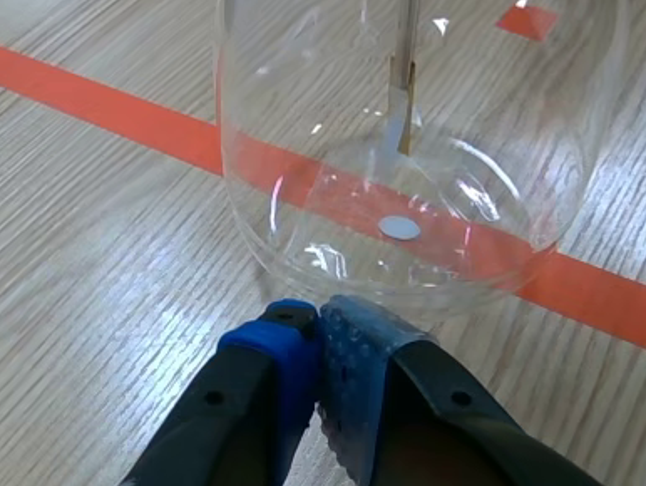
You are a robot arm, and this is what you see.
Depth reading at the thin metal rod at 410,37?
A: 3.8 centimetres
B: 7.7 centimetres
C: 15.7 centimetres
C
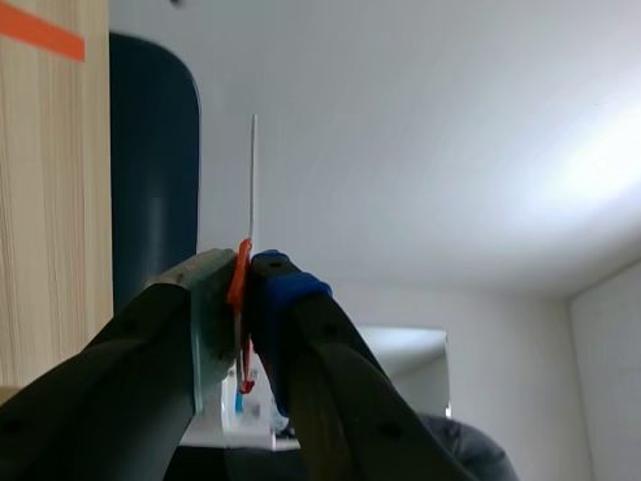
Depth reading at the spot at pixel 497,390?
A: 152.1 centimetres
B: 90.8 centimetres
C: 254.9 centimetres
C
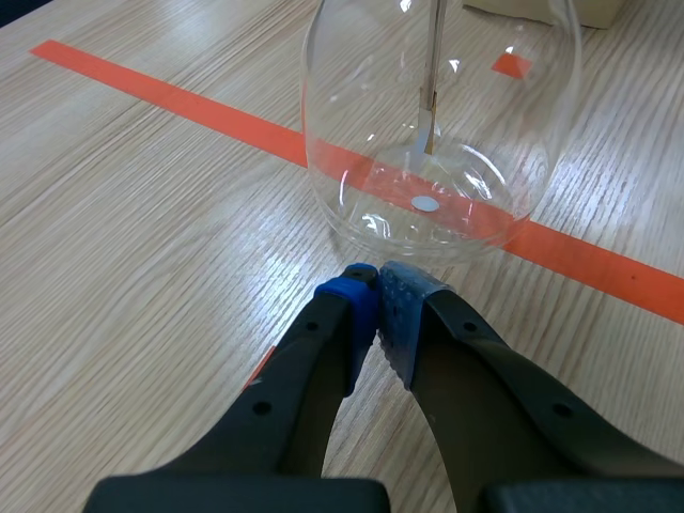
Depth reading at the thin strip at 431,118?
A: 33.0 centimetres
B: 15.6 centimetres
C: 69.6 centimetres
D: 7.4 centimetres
B
